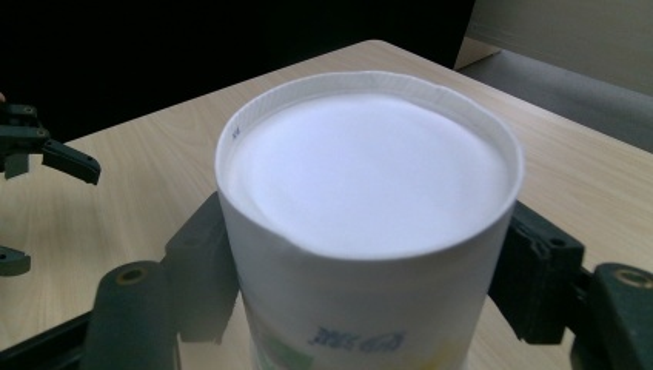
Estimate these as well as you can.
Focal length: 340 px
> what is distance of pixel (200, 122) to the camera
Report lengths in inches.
16.2 in
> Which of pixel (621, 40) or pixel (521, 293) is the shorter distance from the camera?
Pixel (521, 293)
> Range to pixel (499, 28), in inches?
59.6 in
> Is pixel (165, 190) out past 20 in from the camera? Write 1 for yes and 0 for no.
0
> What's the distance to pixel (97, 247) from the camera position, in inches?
11.0 in
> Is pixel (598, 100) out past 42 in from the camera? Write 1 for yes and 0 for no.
1
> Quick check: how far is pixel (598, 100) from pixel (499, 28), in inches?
20.6 in
